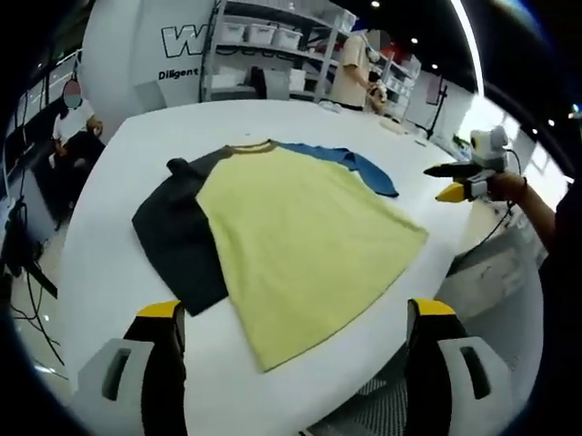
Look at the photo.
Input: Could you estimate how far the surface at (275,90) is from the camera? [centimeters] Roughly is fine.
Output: The camera is 165 centimeters from the surface at (275,90).
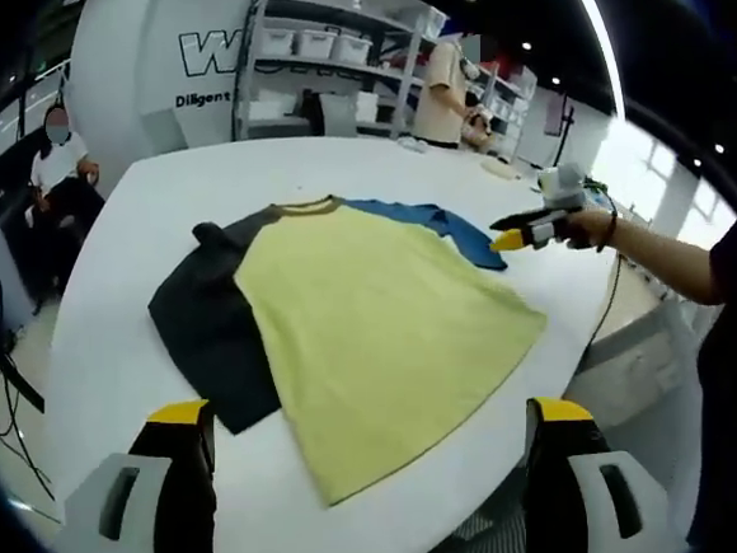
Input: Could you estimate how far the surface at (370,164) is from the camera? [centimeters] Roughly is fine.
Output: The camera is 81 centimeters from the surface at (370,164).
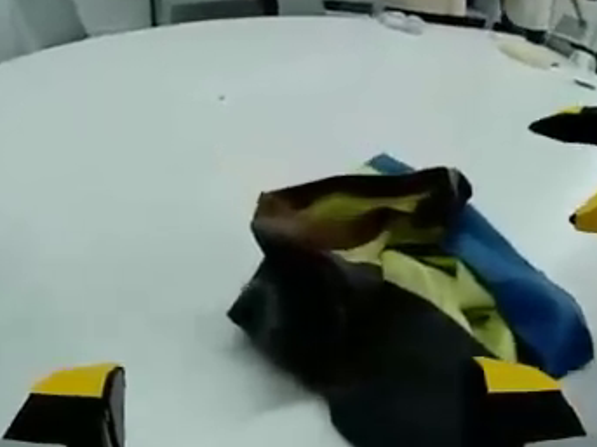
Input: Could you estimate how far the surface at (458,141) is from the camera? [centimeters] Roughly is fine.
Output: The camera is 45 centimeters from the surface at (458,141).
